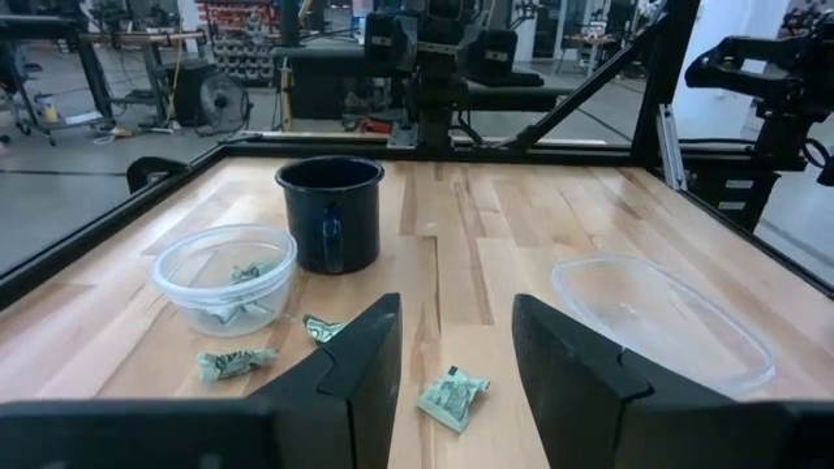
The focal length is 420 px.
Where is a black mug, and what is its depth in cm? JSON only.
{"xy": [317, 196], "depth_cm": 38.1}
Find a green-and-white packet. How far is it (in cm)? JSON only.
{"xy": [447, 397], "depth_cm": 28.2}
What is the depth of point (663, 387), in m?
0.061
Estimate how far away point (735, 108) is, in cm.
241.7
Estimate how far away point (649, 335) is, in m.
0.350
